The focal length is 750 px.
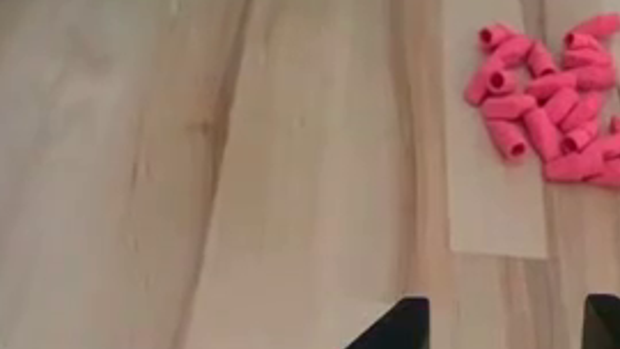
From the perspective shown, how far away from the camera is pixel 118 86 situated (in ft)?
1.088

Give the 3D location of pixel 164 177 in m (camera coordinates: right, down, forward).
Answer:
(-0.055, 0.002, 0.304)

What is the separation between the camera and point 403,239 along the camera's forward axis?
293 millimetres

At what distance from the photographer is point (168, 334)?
26.4 centimetres

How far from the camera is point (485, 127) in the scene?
332mm

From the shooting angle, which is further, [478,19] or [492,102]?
[478,19]

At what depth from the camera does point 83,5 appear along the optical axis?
0.359 meters

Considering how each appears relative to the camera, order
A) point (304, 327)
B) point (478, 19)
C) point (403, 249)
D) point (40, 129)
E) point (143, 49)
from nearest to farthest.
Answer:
point (304, 327)
point (403, 249)
point (40, 129)
point (143, 49)
point (478, 19)

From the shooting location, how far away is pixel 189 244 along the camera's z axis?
287mm

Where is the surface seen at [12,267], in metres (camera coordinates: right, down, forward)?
(-0.100, 0.032, 0.277)

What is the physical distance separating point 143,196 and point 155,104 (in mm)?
47

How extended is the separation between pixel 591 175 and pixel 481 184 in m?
0.051

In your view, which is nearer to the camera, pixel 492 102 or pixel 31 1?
pixel 492 102

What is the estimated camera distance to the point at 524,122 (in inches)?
12.89

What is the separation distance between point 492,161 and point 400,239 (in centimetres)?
6.1

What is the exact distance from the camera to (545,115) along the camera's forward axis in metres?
0.323

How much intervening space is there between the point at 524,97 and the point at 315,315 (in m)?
0.140

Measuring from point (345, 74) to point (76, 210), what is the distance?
0.421 feet

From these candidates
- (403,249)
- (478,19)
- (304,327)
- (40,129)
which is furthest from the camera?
(478,19)

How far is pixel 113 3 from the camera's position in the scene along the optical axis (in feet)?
1.187

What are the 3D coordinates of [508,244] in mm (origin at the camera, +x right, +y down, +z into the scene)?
(81, 29, 294)

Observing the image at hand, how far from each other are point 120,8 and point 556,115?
20.5cm

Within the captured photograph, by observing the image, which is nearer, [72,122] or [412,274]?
[412,274]
